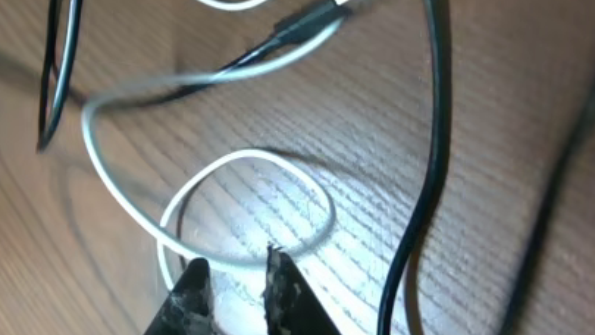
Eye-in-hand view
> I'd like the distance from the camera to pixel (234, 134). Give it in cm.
20.9 centimetres
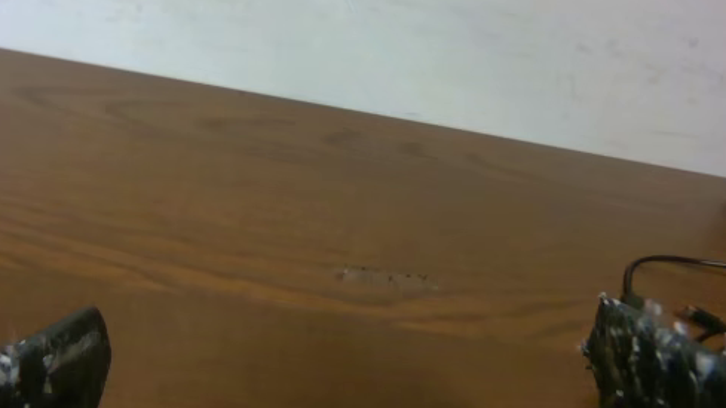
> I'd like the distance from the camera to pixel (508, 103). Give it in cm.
61.1 centimetres
